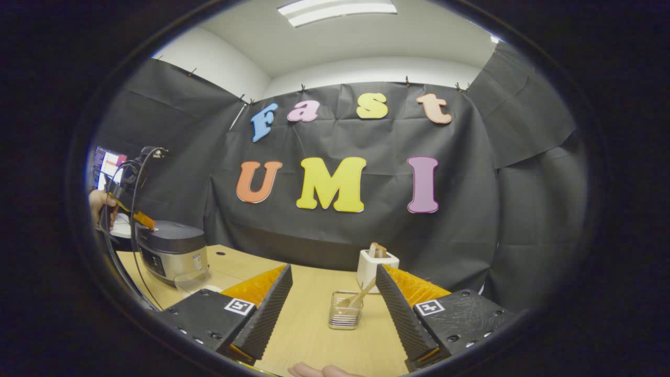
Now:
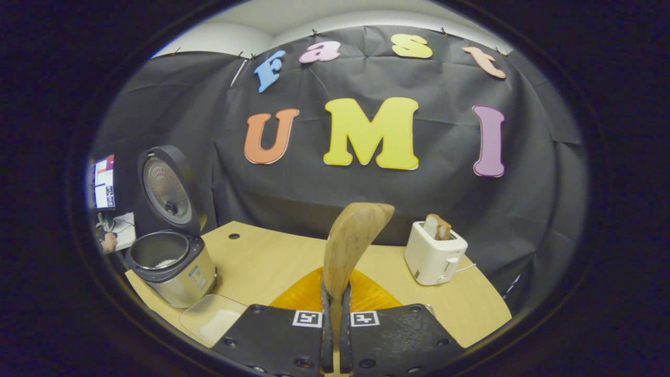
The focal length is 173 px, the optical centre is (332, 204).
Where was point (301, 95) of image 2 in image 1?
[285, 150]
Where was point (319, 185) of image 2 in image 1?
[290, 222]
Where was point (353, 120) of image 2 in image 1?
[319, 175]
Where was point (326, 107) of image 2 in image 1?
[302, 163]
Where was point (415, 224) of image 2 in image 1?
[362, 251]
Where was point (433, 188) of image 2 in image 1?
[376, 224]
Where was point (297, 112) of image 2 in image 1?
[280, 164]
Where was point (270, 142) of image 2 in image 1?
[258, 186]
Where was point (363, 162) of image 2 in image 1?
[324, 207]
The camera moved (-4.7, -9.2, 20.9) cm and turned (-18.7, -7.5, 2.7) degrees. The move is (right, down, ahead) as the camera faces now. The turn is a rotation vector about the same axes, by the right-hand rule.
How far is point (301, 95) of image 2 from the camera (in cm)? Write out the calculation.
In image 1: (285, 150)
Lens distortion: too large to triangulate
Estimated depth ~ 62.4 cm
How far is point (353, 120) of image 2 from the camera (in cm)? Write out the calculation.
In image 1: (319, 175)
Lens distortion: too large to triangulate
Estimated depth ~ 56.6 cm
